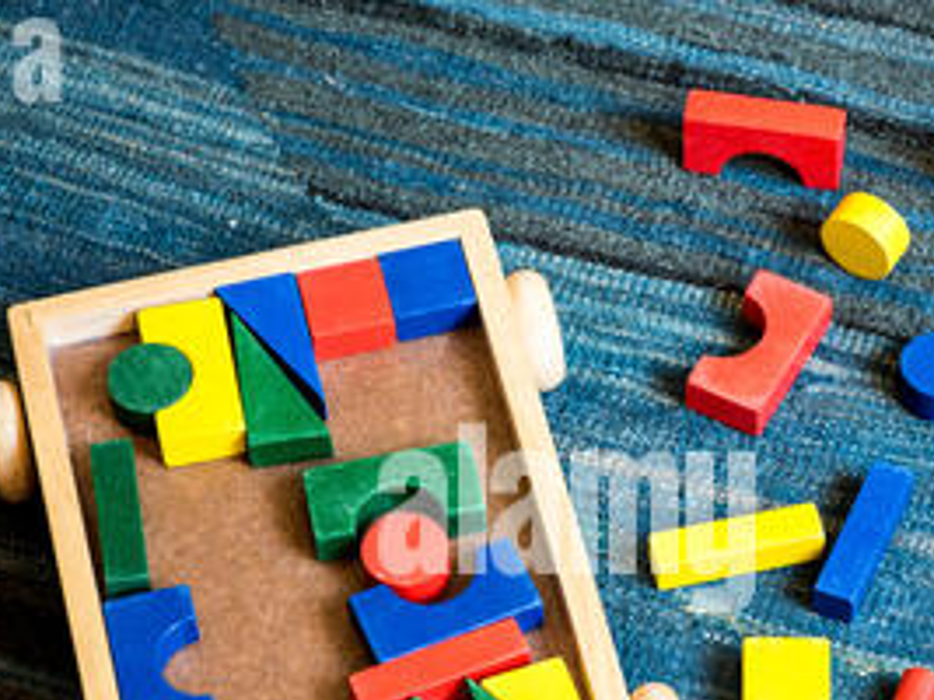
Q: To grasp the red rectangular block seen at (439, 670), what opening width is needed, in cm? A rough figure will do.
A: ~2 cm
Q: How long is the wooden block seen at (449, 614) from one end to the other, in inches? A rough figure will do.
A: ~2 in
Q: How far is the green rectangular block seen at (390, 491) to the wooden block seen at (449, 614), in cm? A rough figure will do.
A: ~5 cm
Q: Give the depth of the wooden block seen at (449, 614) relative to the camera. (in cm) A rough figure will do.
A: ~111 cm
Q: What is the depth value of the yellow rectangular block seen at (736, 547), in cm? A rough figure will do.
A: ~116 cm
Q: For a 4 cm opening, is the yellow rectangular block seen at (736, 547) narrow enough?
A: yes
